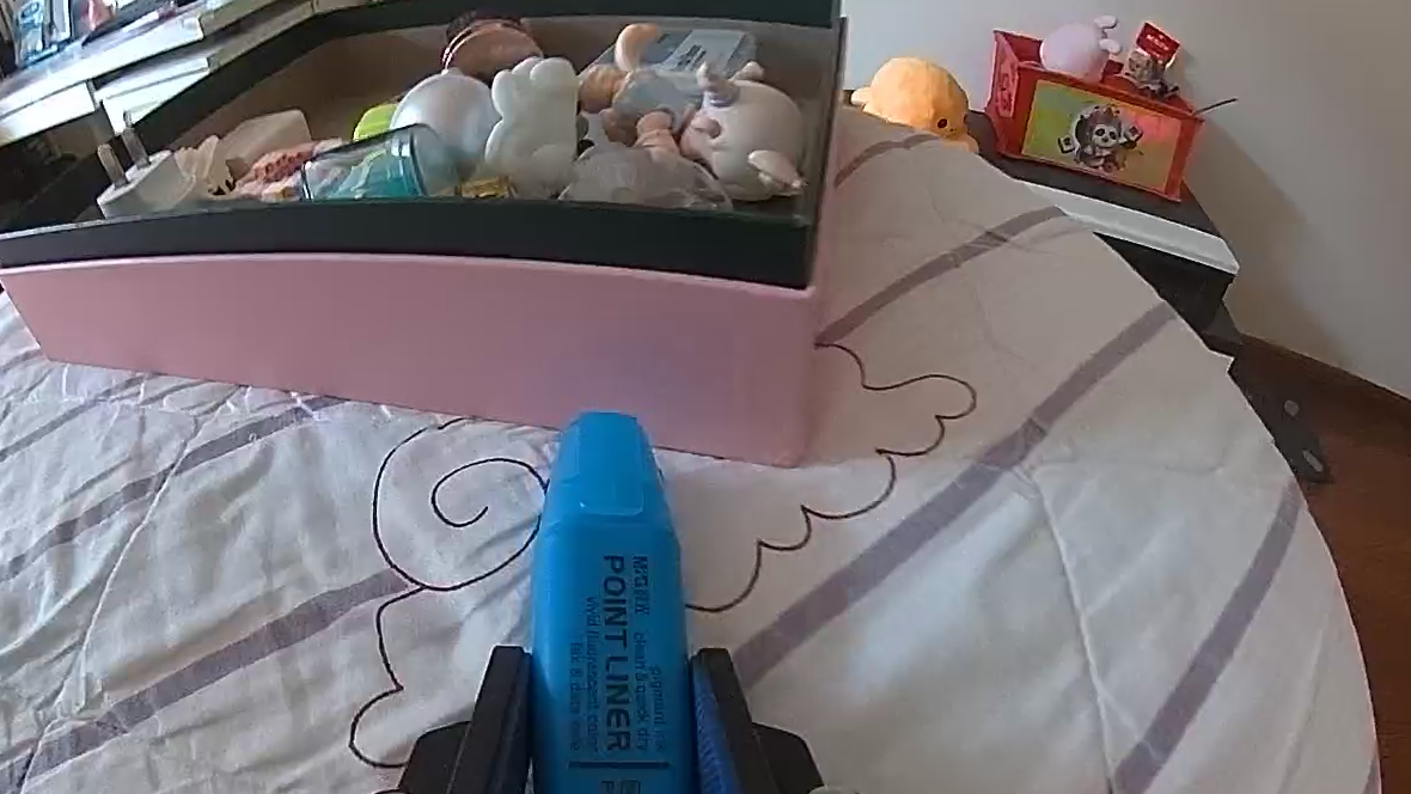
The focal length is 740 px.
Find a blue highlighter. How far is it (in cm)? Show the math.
Pixel: (611, 686)
Opposite edges: (533, 695), (690, 687)
Apparent size = √((690 − 533)² + (695 − 687)²) = 157 px
Actual size ≈ 2.3 cm
Depth = focal length × actual size / apparent size = 740 × 2.3 / 157 = 10.8 cm
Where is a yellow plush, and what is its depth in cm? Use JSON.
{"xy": [912, 101], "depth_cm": 85.5}
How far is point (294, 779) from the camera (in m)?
0.121
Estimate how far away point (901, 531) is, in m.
0.142
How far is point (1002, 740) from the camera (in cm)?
11.0
